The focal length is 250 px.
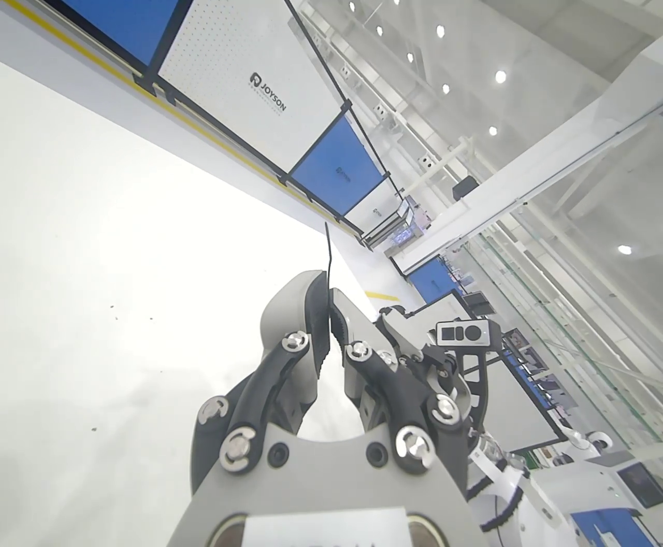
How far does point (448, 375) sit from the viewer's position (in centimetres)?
20.0

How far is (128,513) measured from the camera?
13.3 centimetres

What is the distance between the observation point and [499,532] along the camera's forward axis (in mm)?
200

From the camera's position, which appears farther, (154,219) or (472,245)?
(472,245)

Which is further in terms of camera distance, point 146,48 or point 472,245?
point 472,245

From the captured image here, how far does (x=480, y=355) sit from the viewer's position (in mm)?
261

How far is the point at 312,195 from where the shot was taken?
114.35 inches

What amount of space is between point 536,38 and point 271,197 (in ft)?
11.576

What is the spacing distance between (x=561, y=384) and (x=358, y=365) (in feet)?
17.358

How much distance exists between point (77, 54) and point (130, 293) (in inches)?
82.53

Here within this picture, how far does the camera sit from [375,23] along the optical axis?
4074 mm

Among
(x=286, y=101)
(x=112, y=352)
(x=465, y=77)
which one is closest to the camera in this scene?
(x=112, y=352)

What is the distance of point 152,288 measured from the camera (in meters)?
0.227

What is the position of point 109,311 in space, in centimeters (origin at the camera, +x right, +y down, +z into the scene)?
(-17.8, 1.8, 18.8)

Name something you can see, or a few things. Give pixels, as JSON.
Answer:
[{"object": "thin black plastic zip tie", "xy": [330, 258]}]

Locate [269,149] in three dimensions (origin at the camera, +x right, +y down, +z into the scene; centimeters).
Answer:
(-56.3, -135.6, 226.1)

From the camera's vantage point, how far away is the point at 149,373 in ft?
0.612

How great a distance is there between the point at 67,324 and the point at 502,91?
4898 millimetres
